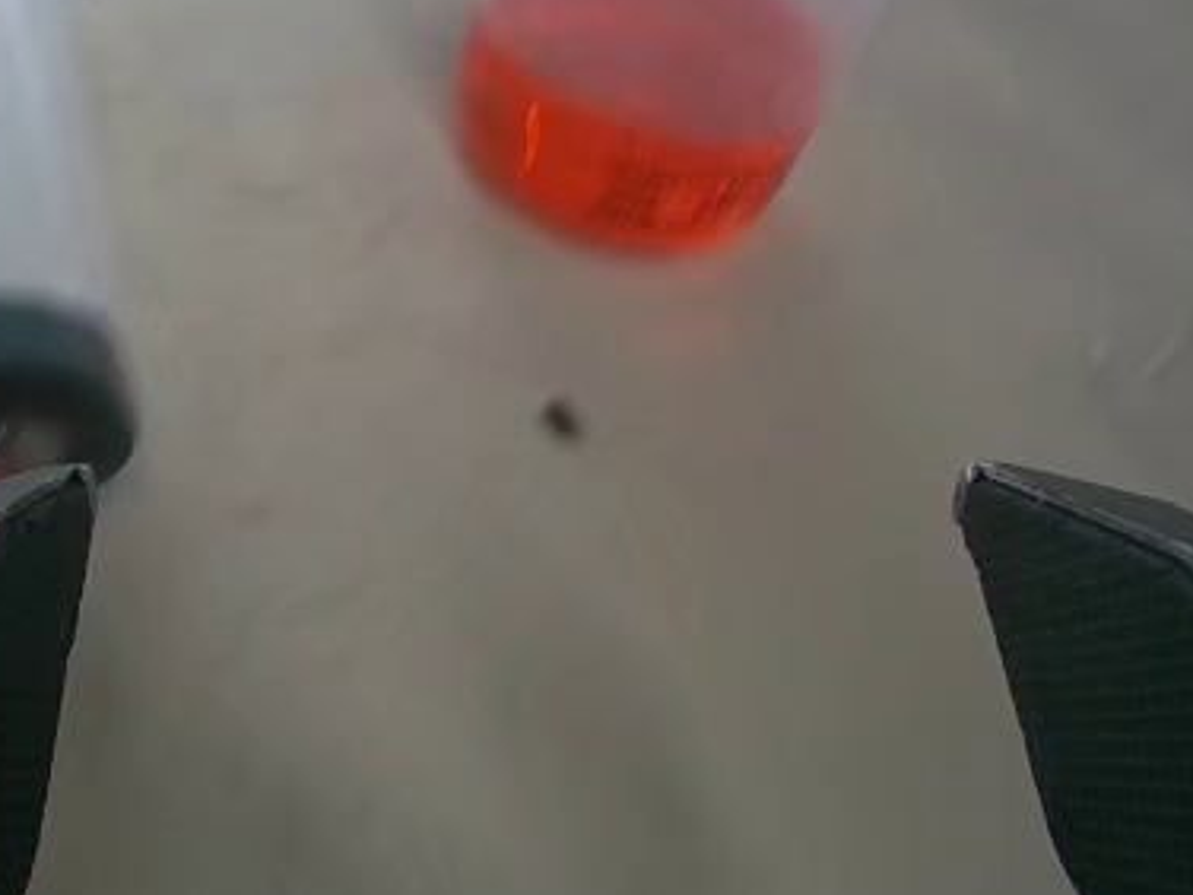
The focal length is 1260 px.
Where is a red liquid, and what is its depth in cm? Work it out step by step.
Position in the image: (690, 131)
Edges: (479, 13), (788, 168)
Apparent size = √((788 − 479)² + (168 − 13)²) = 346 px
Physical size ≈ 5.4 cm
Distance from the camera = focal length × physical size ÷ apparent size = 1260 × 5.4 ÷ 346 = 19.7 cm
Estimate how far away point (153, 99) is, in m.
0.189
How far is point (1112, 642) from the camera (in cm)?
8.0
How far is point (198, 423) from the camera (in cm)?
15.5
